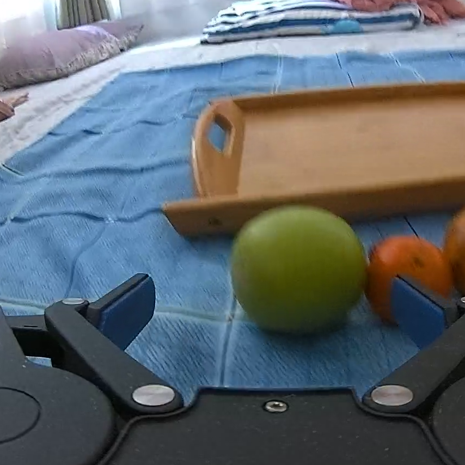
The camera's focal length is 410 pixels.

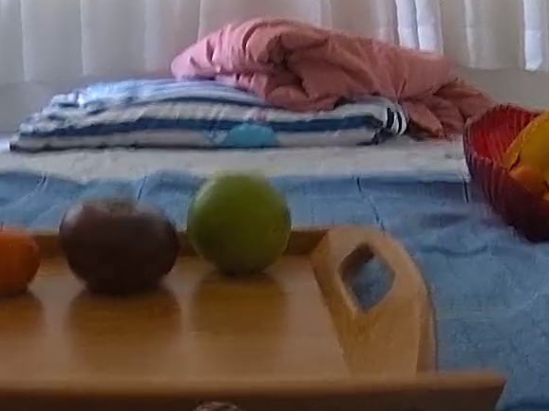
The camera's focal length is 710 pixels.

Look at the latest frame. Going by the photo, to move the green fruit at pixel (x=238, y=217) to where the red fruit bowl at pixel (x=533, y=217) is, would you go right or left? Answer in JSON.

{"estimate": "right"}

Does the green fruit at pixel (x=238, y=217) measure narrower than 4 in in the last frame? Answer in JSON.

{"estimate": true}

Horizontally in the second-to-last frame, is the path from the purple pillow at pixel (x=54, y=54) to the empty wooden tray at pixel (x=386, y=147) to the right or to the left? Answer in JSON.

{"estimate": "right"}

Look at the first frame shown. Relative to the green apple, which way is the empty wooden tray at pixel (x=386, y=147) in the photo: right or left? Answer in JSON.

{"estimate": "right"}

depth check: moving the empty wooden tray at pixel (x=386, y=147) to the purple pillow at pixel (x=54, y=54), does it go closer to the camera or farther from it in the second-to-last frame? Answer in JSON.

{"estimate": "farther"}

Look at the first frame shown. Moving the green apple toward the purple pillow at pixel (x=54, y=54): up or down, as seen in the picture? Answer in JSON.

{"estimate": "up"}

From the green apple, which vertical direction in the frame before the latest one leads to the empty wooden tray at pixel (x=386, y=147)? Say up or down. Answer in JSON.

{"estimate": "up"}

